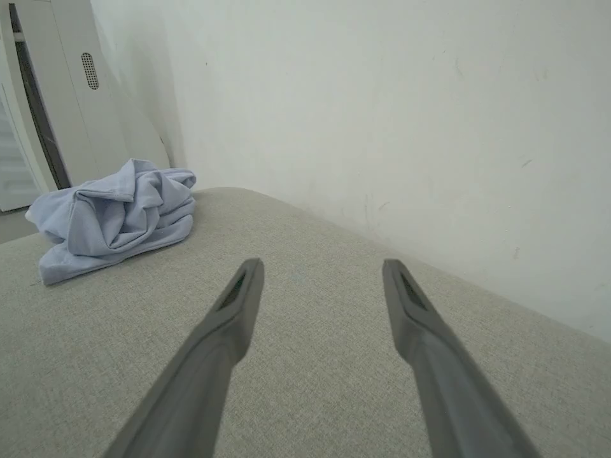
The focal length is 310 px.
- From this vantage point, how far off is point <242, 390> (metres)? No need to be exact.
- Approx. 0.21 m.
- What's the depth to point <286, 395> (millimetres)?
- Approx. 211 mm.
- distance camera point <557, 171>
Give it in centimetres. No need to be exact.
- Approx. 37 cm.
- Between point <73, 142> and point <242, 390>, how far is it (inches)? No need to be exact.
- Approx. 36 in.
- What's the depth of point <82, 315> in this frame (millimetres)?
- Approx. 282 mm.
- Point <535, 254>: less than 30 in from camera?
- Yes.
